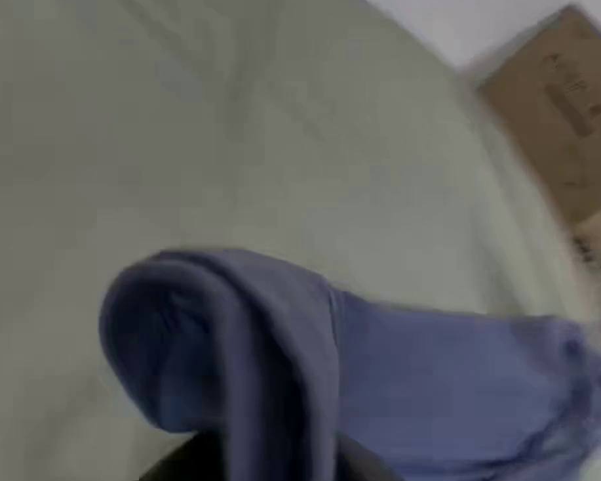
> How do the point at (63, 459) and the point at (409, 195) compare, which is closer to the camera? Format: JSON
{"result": "point at (63, 459)"}
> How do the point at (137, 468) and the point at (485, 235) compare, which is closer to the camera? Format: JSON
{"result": "point at (137, 468)"}
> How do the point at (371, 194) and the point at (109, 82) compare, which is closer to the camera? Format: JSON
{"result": "point at (109, 82)"}
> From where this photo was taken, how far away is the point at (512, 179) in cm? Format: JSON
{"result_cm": 68.0}
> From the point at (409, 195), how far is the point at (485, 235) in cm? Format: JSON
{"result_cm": 14.3}
